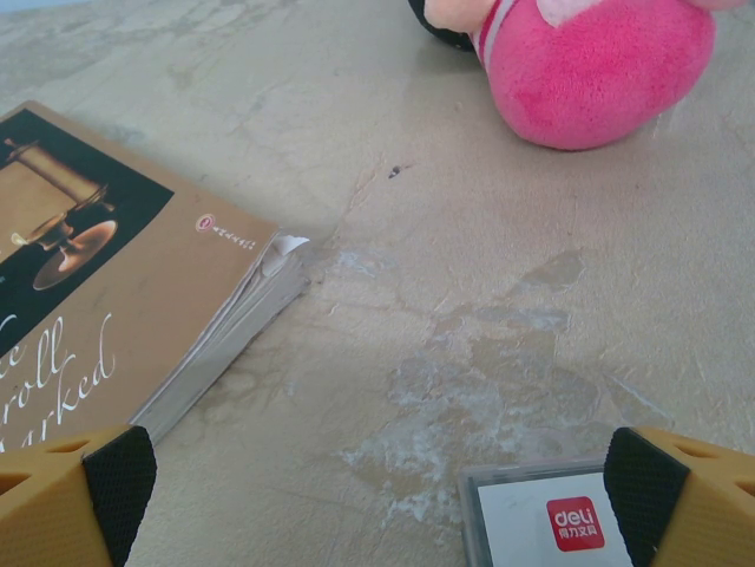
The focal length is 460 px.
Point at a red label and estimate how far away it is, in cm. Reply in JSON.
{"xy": [575, 525], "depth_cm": 12.5}
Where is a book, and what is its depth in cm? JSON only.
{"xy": [139, 280], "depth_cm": 17.2}
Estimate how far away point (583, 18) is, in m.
0.172
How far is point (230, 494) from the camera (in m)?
0.142
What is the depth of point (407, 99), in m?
0.257
